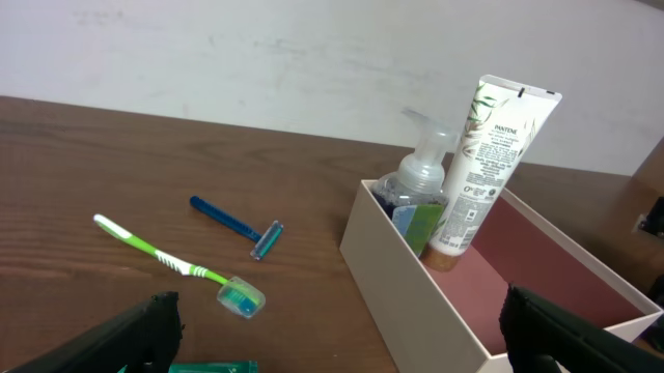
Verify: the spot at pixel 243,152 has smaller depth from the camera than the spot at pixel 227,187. No.
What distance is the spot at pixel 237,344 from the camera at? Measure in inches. 10 in.
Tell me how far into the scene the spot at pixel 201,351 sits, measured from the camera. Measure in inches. 10 in.
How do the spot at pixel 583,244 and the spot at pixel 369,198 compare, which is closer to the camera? The spot at pixel 369,198.
